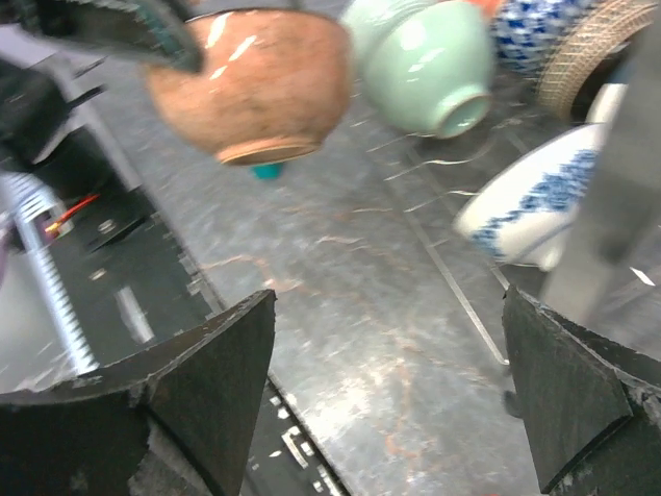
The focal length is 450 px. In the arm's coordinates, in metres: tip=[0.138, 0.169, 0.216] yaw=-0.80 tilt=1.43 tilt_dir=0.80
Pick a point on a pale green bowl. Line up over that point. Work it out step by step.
Pale green bowl: pixel (430, 66)
Spot straight below the gripper: (439, 415)
Offset right in the image ~ 0.014 m
Offset up in the image ~ 0.222 m
Image right, in the arm's axes = (cos(yaw), sin(yaw)) = (cos(-0.80), sin(-0.80)) = (0.697, -0.717)
Image up, in the arm's axes = (-sin(yaw), cos(yaw)) = (0.717, 0.697)
Move = offset right * image right + offset up * image up = 0.014 * (0.697, -0.717) + 0.222 * (0.717, 0.697) = (0.169, 0.145) m
Target = tip + move = (0.138, 0.169) + (0.169, 0.145) = (0.307, 0.314) m
Distance to move = sqrt(0.169**2 + 0.145**2) = 0.223 m
Already lined up (within 0.02 m)? 0.223 >= 0.02, so no
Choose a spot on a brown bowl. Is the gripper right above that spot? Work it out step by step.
Brown bowl: pixel (256, 109)
Spot straight below the gripper: (439, 415)
Offset right in the image ~ -0.074 m
Offset up in the image ~ 0.121 m
Image right, in the arm's axes = (cos(yaw), sin(yaw)) = (cos(-0.80), sin(-0.80)) = (0.697, -0.717)
Image up, in the arm's axes = (-sin(yaw), cos(yaw)) = (0.717, 0.697)
Move = offset right * image right + offset up * image up = -0.074 * (0.697, -0.717) + 0.121 * (0.717, 0.697) = (0.035, 0.137) m
Target = tip + move = (0.138, 0.169) + (0.035, 0.137) = (0.173, 0.306) m
Distance to move = sqrt(0.035**2 + 0.137**2) = 0.141 m
Lined up (within 0.02 m)? 0.141 >= 0.02, so no
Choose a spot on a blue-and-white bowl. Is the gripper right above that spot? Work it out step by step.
Blue-and-white bowl: pixel (532, 21)
Spot straight below the gripper: (439, 415)
Offset right in the image ~ 0.096 m
Offset up in the image ~ 0.272 m
Image right, in the arm's axes = (cos(yaw), sin(yaw)) = (cos(-0.80), sin(-0.80)) = (0.697, -0.717)
Image up, in the arm's axes = (-sin(yaw), cos(yaw)) = (0.717, 0.697)
Move = offset right * image right + offset up * image up = 0.096 * (0.697, -0.717) + 0.272 * (0.717, 0.697) = (0.262, 0.121) m
Target = tip + move = (0.138, 0.169) + (0.262, 0.121) = (0.400, 0.290) m
Distance to move = sqrt(0.262**2 + 0.121**2) = 0.289 m
Lined up (within 0.02 m)? 0.289 >= 0.02, so no
